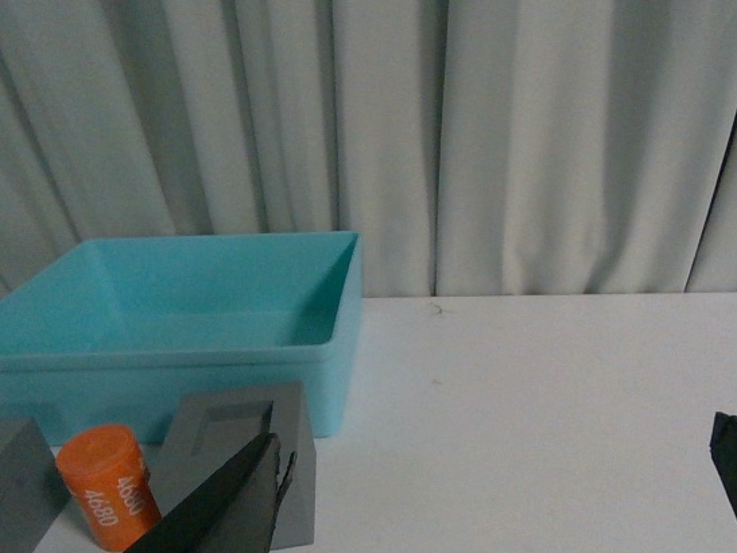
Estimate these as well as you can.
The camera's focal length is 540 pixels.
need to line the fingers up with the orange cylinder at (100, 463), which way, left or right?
Left.
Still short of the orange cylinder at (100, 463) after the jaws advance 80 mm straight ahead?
Yep.
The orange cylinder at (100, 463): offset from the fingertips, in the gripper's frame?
225 mm left, then 188 mm down, then 175 mm forward.
